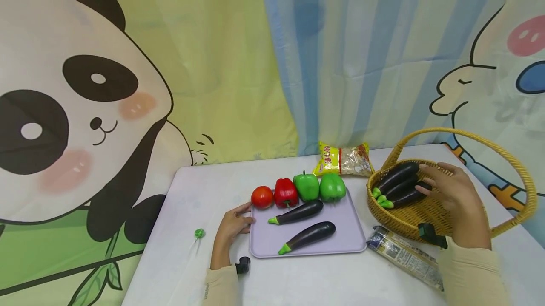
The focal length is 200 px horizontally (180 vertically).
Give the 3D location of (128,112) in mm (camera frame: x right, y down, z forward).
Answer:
(-387, -121, 530)

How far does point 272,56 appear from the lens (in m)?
0.47

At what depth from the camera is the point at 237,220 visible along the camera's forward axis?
52.7 centimetres

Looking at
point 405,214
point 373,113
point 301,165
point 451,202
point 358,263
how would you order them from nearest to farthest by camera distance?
point 451,202
point 358,263
point 405,214
point 373,113
point 301,165

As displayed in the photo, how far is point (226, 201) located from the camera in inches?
25.40

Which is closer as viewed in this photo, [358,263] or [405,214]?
[358,263]

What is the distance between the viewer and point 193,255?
21.15 inches

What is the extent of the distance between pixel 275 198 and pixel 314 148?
265 mm

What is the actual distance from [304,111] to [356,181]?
29.6cm

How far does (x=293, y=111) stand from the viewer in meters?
0.59

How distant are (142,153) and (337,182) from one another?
0.58 meters

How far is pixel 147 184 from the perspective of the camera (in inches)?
23.83

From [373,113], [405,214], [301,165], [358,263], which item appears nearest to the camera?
[358,263]

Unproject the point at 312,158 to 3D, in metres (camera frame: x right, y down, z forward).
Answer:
(0.139, 0.019, 0.734)

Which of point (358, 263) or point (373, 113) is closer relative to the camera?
point (358, 263)

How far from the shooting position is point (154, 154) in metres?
0.63

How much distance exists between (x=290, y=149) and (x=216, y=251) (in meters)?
0.42

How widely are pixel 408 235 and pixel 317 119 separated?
1.384 feet

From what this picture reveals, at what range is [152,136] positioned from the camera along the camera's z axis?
617 mm

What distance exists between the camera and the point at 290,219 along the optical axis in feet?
1.85

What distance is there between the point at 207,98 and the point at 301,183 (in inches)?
14.70

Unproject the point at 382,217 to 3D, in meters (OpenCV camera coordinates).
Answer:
(0.276, 0.181, 0.508)

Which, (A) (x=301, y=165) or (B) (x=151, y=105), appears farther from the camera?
(A) (x=301, y=165)
